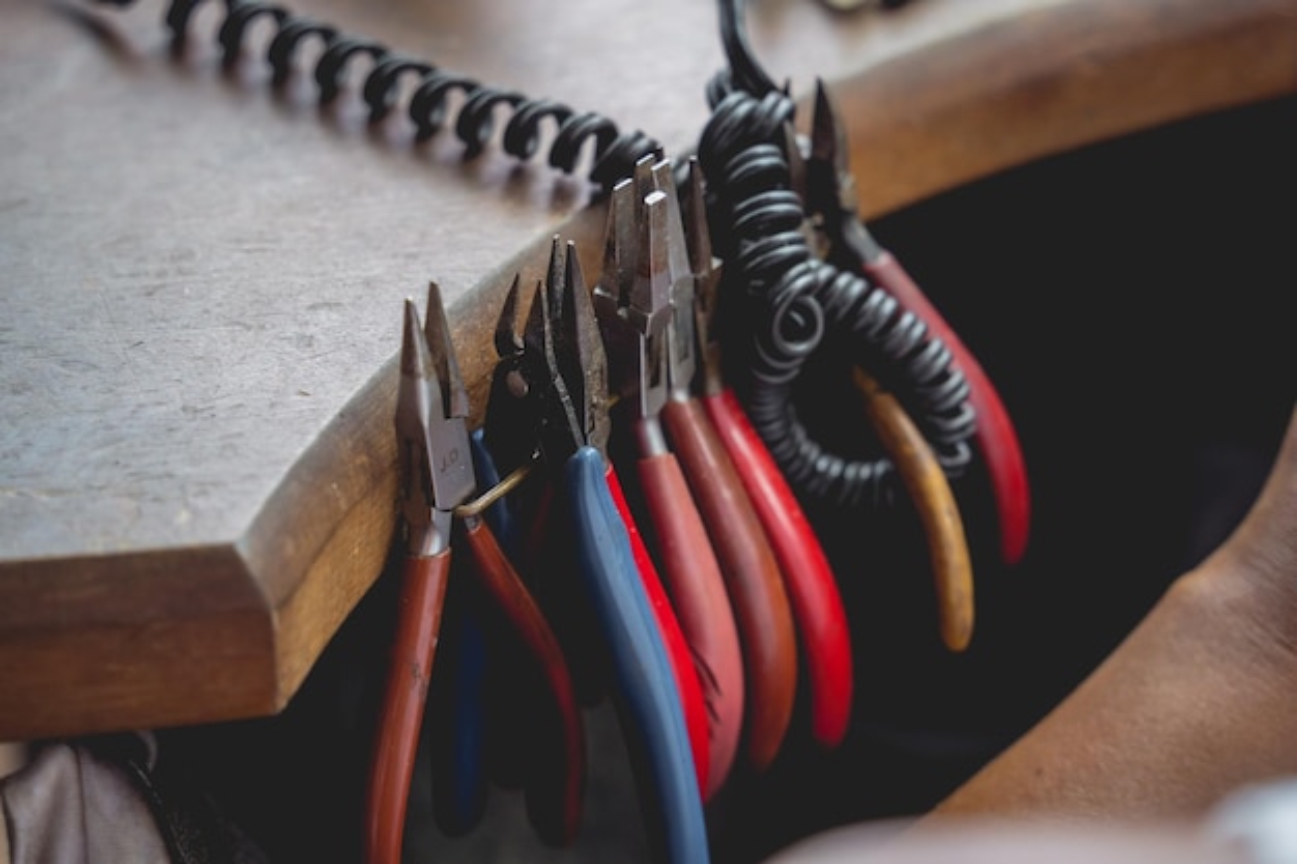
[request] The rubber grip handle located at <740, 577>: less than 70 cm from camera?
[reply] yes
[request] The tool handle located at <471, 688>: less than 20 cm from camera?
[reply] no
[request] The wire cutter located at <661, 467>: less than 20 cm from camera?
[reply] no
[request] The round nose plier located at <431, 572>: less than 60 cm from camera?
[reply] yes
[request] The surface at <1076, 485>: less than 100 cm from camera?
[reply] yes
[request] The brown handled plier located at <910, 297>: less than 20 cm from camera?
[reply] no
